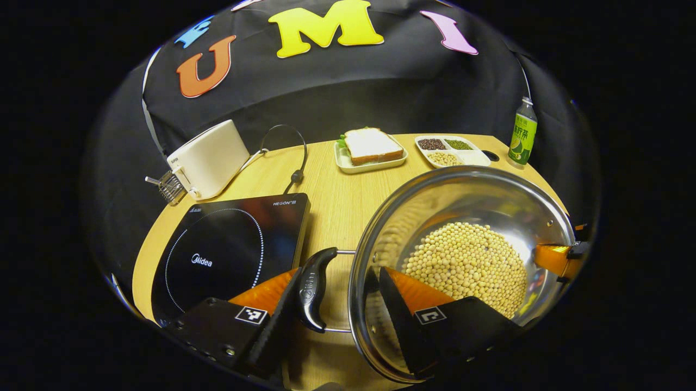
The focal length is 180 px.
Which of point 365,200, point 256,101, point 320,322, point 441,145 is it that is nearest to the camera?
point 320,322

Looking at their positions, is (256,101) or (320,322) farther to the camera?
(256,101)

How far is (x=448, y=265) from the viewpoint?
5.67 inches

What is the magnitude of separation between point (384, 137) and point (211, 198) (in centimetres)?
43.1

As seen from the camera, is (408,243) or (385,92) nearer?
(408,243)

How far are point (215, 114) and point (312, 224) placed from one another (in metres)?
0.587

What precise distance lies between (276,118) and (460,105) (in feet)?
2.022

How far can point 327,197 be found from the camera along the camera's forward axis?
0.275 meters

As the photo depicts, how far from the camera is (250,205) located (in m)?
0.212

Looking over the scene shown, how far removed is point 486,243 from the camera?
0.146m

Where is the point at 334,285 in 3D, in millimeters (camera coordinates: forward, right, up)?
(166, -14, -107)

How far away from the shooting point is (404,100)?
43.7cm

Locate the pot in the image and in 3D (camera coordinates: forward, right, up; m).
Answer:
(463,260), at (0.142, 0.123, -0.076)

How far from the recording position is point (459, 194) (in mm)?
172

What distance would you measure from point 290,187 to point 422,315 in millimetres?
274

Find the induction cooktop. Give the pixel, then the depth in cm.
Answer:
(229, 250), 15.6 cm

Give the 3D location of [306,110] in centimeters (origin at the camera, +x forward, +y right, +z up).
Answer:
(45.7, -12.1, 30.1)

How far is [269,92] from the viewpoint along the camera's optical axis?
0.402 m

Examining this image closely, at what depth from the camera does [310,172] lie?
1.123ft
